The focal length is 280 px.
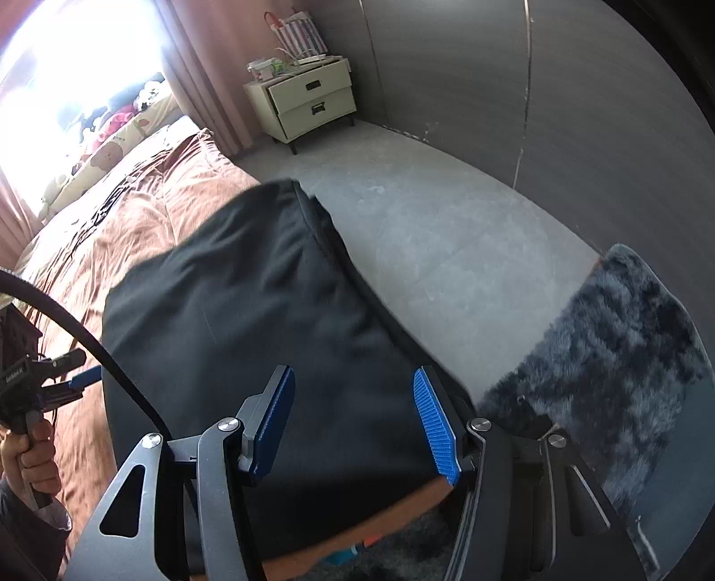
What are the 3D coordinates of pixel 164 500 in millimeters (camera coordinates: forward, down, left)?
(46, 54, 51)

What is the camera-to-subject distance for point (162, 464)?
54 mm

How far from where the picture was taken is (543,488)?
0.170 ft

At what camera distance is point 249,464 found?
65 mm

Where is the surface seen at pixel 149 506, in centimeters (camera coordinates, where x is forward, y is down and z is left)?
(3.9, 5.1, 5.0)

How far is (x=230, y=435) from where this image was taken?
7.1cm

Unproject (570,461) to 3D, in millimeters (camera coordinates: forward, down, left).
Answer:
(54, 49, -64)

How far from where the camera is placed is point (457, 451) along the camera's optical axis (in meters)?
0.070

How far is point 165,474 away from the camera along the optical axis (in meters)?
0.053

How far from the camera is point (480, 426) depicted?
7.4 cm

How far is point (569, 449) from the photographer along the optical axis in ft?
0.194

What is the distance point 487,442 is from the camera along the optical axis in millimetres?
67
